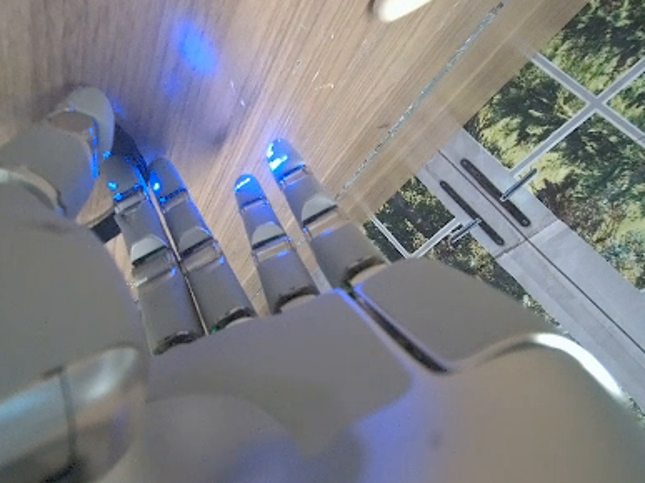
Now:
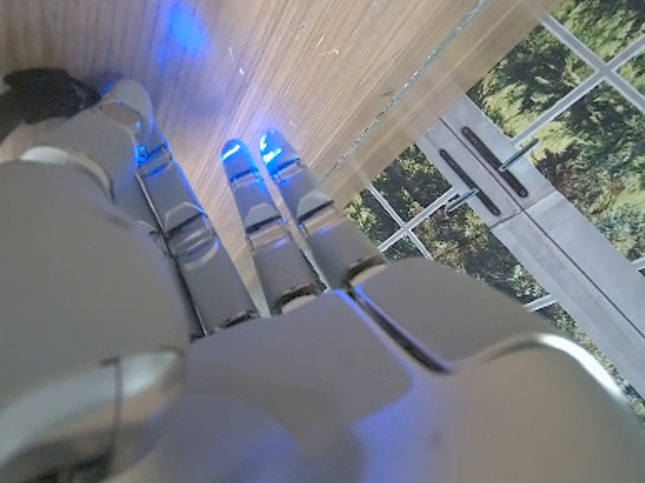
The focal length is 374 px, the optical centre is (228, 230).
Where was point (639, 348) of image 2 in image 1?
out of view
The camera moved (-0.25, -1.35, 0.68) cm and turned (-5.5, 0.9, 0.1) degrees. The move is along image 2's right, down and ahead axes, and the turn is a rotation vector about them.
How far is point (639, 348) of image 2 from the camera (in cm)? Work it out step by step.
In image 1: out of view, so can't triangulate
Estimated depth ≈ 47.7 cm
